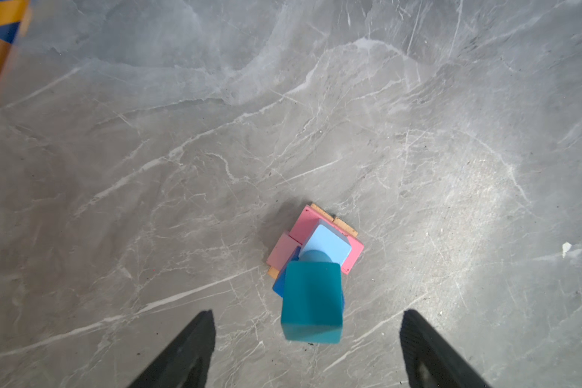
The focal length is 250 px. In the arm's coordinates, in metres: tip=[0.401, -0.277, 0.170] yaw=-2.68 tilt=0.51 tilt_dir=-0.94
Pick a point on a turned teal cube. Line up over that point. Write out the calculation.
Turned teal cube: at (312, 303)
Spot straight below the gripper: (313, 283)
Error right in the image ≈ 0.000 m
Error up in the image ≈ -0.008 m
Image right, in the arm's axes = (cos(yaw), sin(yaw)) = (cos(-2.68), sin(-2.68)) = (-0.895, -0.445)
Image up, in the arm's axes = (-sin(yaw), cos(yaw)) = (0.445, -0.895)
Move = error right * image right + error up * image up = 0.000 * (-0.895, -0.445) + (-0.008) * (0.445, -0.895) = (-0.004, 0.007) m
Target = tip + move = (0.401, -0.277) + (-0.004, 0.007) = (0.397, -0.270) m
Length of the move = sqrt((-0.004)^2 + 0.007^2) = 0.008 m
Lined up before moving (within 0.02 m)? 0.008 < 0.02, so yes
